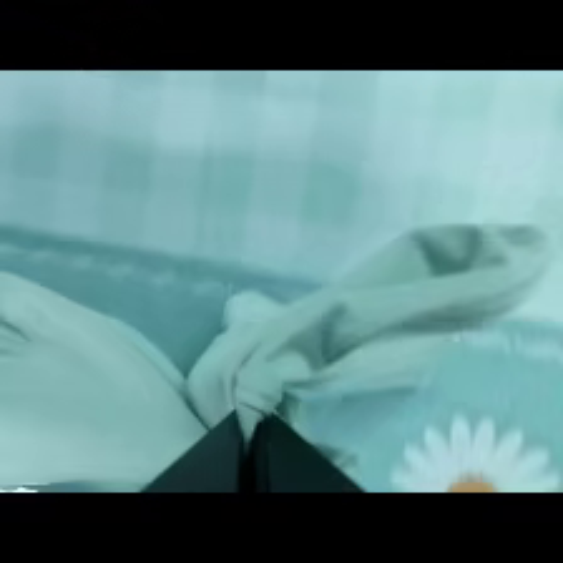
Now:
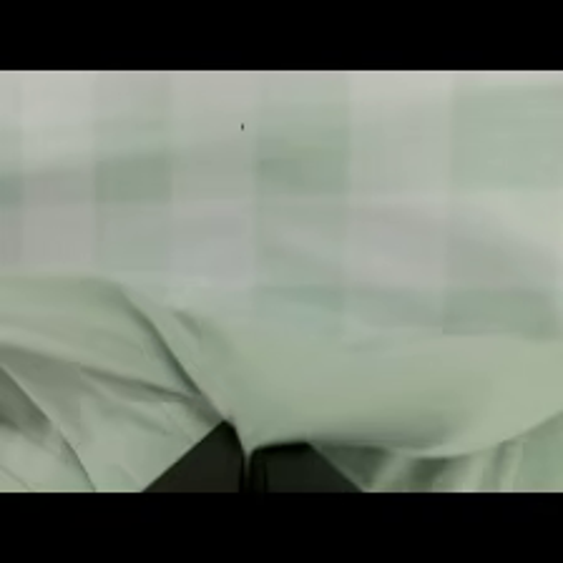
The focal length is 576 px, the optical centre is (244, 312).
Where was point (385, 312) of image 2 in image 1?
out of view
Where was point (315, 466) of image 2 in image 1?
on the gripper
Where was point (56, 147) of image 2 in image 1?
out of view
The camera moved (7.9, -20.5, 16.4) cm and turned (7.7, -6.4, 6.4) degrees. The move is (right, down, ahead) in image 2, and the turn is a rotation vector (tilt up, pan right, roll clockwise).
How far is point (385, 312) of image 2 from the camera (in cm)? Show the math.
Same point in image 1: out of view, so can't triangulate
Estimated depth ~ 24.0 cm
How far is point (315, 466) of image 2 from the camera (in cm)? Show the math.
Same point in image 1: it moves with the camera, so can't triangulate
Estimated depth ~ 14.4 cm
